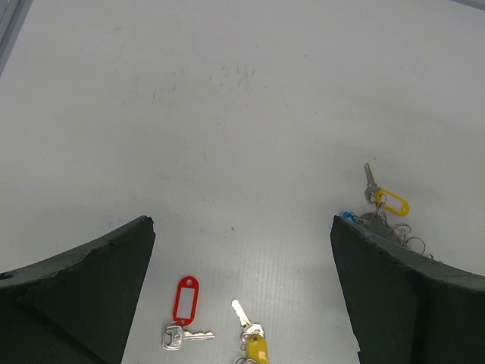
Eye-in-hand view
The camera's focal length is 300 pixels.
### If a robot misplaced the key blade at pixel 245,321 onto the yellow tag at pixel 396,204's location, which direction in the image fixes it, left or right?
left

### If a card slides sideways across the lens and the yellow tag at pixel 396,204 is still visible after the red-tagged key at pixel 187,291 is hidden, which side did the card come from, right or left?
left

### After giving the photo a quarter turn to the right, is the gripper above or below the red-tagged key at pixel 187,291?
below

